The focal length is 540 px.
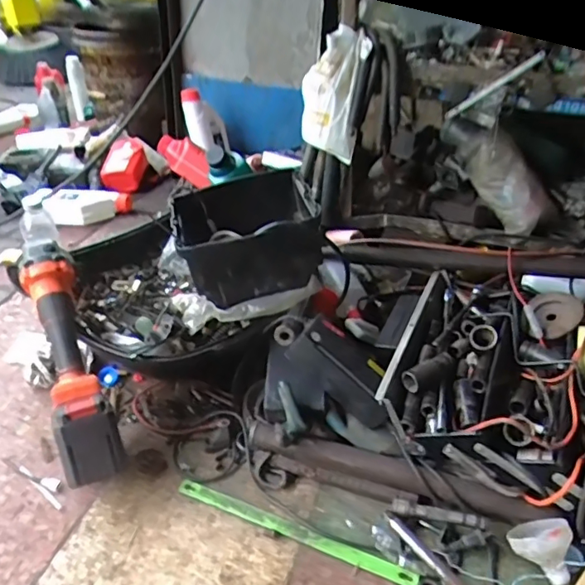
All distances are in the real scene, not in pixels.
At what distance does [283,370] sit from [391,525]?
26.0 cm

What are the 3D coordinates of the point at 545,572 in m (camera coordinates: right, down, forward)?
(0.309, 0.342, 0.654)

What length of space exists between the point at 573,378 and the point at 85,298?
812mm

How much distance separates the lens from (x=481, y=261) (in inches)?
39.43

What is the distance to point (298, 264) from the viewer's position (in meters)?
0.852

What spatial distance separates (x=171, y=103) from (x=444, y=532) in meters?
1.247

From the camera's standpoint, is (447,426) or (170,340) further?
(170,340)

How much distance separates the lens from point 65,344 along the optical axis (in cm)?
77.1

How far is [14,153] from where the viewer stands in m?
1.578

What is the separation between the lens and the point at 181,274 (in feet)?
3.381

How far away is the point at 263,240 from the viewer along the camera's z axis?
819 millimetres

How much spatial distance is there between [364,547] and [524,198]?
2.494 ft

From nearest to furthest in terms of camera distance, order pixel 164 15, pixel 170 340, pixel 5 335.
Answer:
1. pixel 170 340
2. pixel 5 335
3. pixel 164 15

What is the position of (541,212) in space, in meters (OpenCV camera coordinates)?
(0.520, -0.167, 1.117)

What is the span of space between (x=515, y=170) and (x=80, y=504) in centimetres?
98.8

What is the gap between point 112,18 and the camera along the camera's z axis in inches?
63.70

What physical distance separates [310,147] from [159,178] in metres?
0.767

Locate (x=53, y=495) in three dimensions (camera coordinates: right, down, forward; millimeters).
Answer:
(-329, 280, 737)

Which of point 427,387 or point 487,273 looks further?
point 487,273

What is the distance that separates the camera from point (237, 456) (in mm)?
795

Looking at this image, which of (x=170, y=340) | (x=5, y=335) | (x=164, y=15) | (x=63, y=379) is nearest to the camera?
(x=63, y=379)

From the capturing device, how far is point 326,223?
1.191 m

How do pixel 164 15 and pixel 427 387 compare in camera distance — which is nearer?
pixel 427 387
